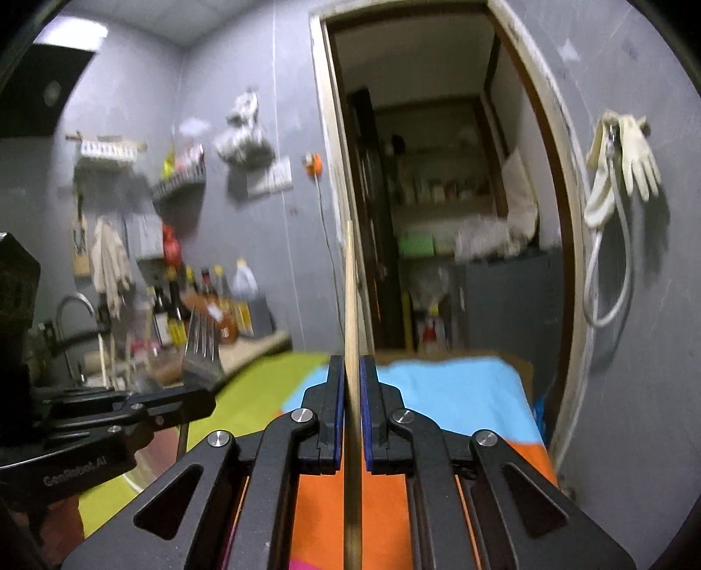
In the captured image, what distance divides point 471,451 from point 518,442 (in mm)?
253

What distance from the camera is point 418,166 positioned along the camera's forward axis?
5.968 ft

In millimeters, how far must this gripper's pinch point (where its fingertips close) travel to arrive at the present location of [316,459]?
66

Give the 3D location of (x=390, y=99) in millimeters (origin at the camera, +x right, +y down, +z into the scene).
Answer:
(332, -1517, 1706)

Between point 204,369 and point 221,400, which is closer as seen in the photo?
point 204,369

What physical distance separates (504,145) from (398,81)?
904 millimetres

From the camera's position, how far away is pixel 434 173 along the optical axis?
5.885 ft

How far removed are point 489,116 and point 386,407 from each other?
215.4 centimetres

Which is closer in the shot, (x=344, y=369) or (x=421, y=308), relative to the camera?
(x=344, y=369)

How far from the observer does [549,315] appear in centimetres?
91.2

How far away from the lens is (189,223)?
36.55 inches

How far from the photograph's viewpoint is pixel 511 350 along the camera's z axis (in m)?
0.98

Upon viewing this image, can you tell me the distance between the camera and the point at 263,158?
752 mm

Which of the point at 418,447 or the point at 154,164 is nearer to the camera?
the point at 418,447

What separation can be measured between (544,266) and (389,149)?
1452 millimetres

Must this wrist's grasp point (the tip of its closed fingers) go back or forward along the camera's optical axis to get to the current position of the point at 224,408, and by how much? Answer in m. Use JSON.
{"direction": "forward", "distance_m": 0.251}

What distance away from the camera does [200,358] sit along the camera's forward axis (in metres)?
0.14

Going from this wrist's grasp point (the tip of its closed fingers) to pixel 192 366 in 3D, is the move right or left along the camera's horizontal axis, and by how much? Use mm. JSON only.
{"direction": "left", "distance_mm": 91}

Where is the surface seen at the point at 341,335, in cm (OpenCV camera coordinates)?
(-1.8, 12.9, 80.9)

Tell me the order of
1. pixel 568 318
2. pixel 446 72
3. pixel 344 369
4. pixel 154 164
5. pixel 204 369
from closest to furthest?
1. pixel 344 369
2. pixel 204 369
3. pixel 568 318
4. pixel 154 164
5. pixel 446 72

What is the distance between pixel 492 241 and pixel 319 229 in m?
0.76

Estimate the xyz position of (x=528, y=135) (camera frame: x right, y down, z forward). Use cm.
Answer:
(92.8, -80.9, 97.3)

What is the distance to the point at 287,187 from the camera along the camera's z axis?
2.531 ft

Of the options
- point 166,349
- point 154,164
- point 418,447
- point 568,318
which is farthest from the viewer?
point 154,164

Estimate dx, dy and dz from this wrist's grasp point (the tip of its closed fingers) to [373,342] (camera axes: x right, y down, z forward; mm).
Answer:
(79, 119, 700)

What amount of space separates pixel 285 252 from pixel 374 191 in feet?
2.84

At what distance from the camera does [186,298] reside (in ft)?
2.36
